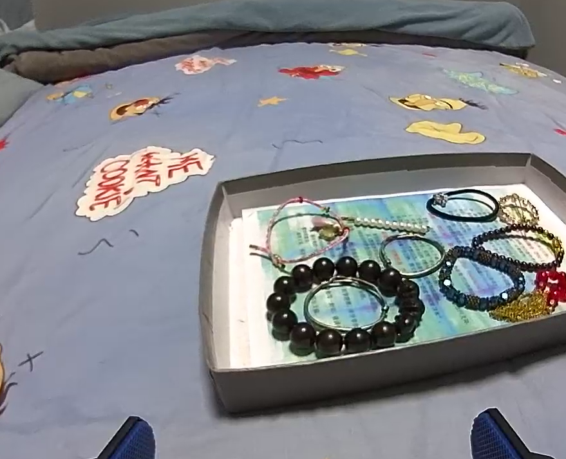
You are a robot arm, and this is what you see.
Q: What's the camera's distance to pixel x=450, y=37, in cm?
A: approximately 104.5 cm
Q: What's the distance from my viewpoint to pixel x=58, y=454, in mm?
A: approximately 154 mm
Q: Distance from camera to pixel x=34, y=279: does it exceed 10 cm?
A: yes
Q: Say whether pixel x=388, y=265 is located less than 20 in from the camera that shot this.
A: yes
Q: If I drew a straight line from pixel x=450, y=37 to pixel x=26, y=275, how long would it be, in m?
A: approximately 1.221 m
